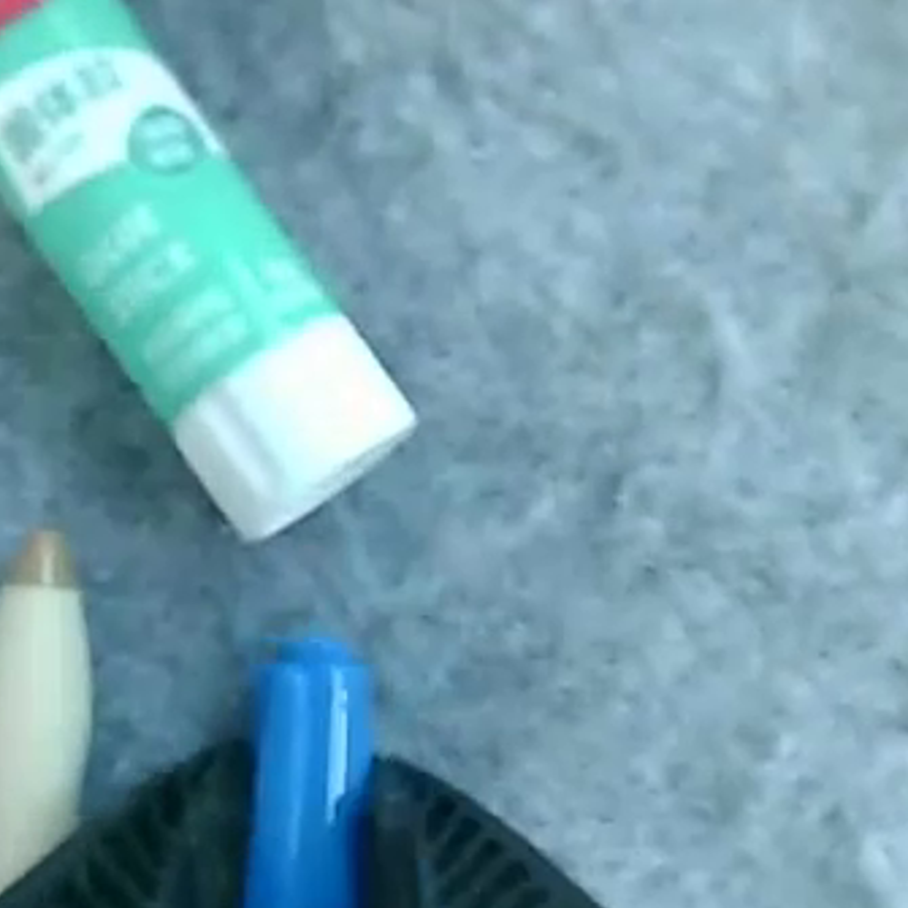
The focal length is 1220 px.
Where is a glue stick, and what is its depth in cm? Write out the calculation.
Location: (117, 215)
Opposite edges: (25, 229), (195, 108)
Apparent size = sqrt((195 - 25)**2 + (229 - 108)**2) = 209 px
Real size ~ 2.0 cm
Depth = focal length * real size / apparent size = 1220 * 2.0 / 209 = 11.7 cm
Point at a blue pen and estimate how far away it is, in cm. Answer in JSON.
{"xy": [307, 722], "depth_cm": 11.3}
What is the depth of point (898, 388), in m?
0.136
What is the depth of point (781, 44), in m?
0.138
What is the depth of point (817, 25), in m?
0.139
